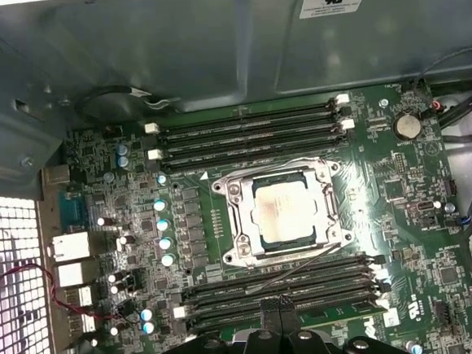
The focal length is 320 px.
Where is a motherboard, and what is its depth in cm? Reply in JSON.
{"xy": [315, 199], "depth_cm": 24.9}
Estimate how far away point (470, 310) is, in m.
0.25
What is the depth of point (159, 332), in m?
0.24
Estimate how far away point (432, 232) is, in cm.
25.8
